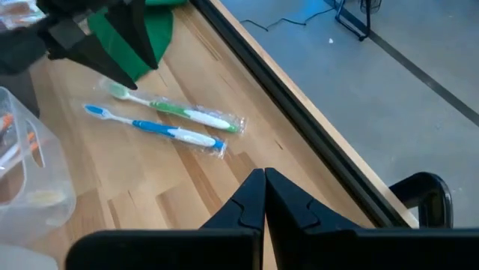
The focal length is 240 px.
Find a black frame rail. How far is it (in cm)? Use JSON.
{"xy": [385, 217], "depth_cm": 24.4}
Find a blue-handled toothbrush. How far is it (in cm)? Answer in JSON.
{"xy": [174, 132], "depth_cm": 29.1}
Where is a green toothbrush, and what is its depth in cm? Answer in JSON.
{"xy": [118, 91], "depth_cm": 32.7}
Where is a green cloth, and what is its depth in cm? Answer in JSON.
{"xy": [159, 15], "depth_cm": 38.0}
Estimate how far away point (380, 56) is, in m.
1.590
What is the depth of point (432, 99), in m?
1.431
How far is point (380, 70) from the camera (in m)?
1.532
